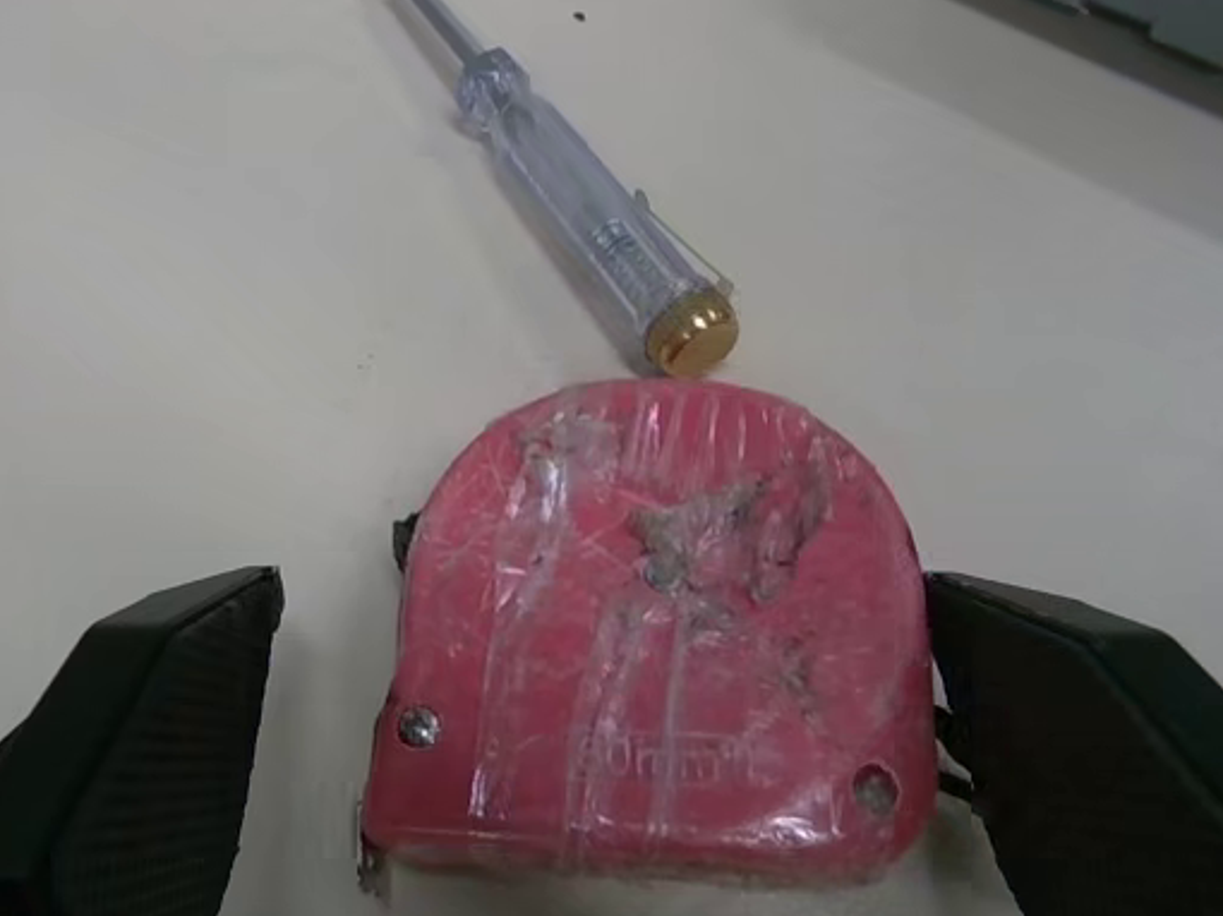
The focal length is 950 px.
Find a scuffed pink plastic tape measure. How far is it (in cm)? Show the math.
Pixel: (655, 634)
Edges: (401, 614), (928, 641)
Span in pixels = sqrt((928 - 401)^2 + (641 - 614)^2) = 528 px
Real span: about 5.1 cm
Distance from the camera = focal length * real span / span in pixels = 950 * 5.1 / 528 = 9.2 cm
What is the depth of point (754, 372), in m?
0.125
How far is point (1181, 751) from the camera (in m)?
0.063
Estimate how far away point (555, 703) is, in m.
0.090
